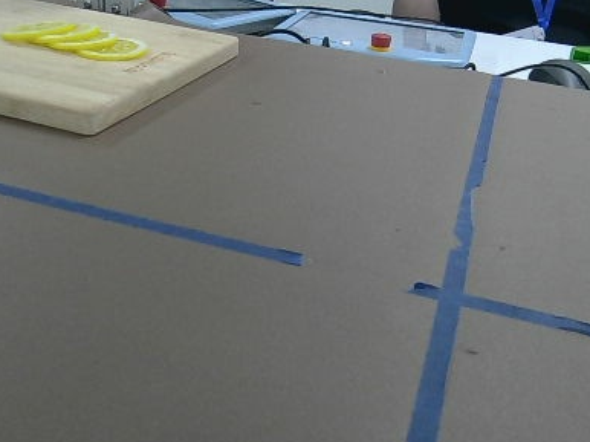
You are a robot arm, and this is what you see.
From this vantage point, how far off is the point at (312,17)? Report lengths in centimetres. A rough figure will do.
around 117 centimetres
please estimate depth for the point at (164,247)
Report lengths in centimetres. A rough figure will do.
around 34 centimetres
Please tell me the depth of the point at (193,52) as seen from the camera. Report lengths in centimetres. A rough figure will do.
around 58 centimetres
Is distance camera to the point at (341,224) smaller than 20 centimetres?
no
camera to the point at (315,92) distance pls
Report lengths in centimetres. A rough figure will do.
around 58 centimetres
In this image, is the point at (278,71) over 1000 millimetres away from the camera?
no
